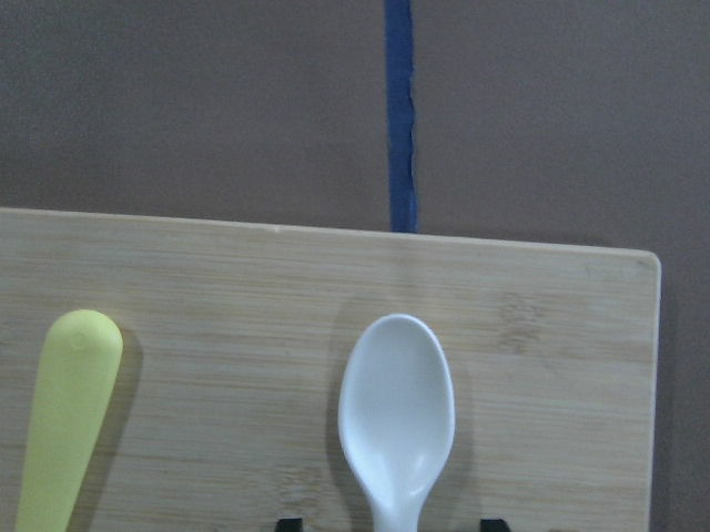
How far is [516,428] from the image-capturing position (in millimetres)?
155

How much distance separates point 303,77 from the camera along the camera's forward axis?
0.584 feet

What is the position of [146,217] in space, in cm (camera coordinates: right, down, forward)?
(-6.5, -1.6, 16.1)

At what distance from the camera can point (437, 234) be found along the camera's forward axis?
174 mm

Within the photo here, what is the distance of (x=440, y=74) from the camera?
17.7 cm

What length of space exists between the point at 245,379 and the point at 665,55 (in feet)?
0.58

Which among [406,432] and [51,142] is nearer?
[406,432]

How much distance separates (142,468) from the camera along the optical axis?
0.16 m

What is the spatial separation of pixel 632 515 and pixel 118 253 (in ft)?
0.57

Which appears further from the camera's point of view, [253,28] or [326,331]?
[253,28]

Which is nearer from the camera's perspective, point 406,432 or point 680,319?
point 406,432

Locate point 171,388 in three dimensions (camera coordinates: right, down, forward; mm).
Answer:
(-56, 36, 157)

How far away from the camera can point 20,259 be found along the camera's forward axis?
0.16m

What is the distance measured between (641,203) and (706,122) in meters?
0.04

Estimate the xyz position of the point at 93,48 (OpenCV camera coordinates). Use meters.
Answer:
(-0.092, -0.077, 0.180)

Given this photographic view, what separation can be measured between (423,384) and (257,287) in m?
0.06

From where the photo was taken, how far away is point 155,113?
7.02 inches

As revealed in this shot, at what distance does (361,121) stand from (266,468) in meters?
0.12

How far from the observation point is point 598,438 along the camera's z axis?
154 mm

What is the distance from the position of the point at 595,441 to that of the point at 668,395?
0.04 m

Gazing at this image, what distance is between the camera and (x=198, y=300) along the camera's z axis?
0.520 ft
